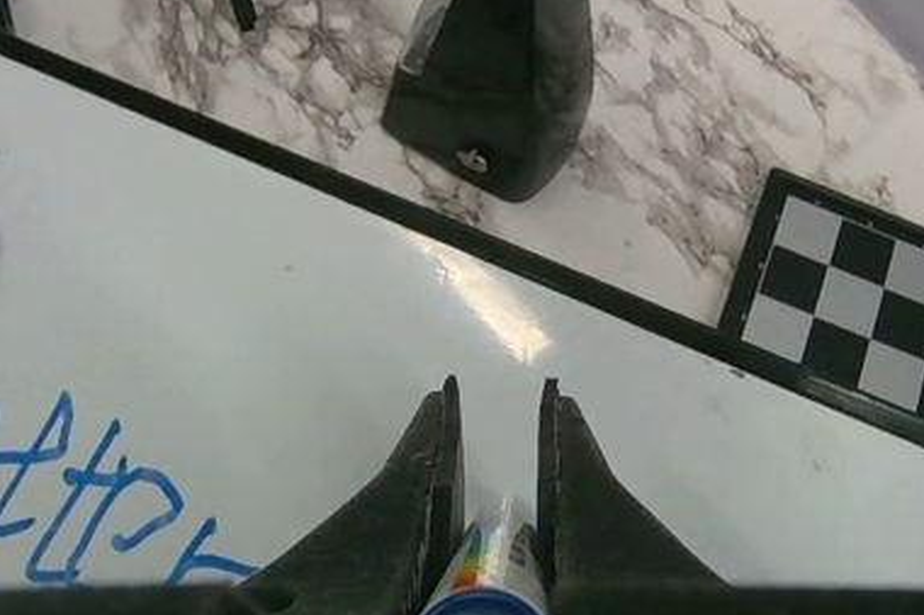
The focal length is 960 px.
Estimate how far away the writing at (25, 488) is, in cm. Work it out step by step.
True size: about 3.5 cm
Opposite edges: (0, 539), (73, 398)
Apparent size = sqrt((73 - 0)^2 + (539 - 398)^2) = 159 px
Depth = focal length * true size / apparent size = 960 * 3.5 / 159 = 21.1 cm
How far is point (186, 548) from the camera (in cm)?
20.3
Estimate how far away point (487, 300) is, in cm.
20.7
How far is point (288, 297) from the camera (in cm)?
21.0
